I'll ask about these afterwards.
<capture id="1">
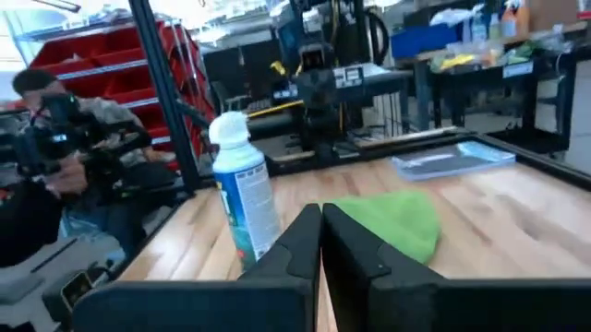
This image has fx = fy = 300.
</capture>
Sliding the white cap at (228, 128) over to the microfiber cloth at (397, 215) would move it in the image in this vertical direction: down.
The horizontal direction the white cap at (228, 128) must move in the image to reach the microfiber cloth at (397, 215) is right.
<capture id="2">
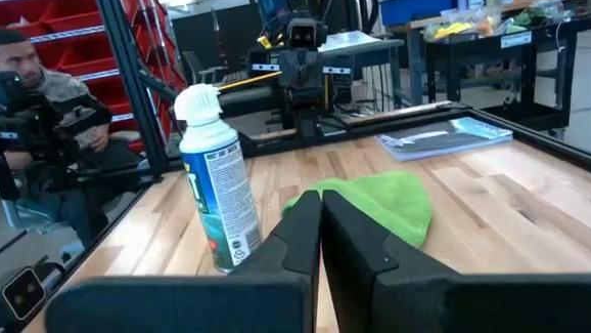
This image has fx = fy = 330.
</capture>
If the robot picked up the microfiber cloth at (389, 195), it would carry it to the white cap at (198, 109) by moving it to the left in the frame.
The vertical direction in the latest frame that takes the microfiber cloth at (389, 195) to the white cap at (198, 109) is up.
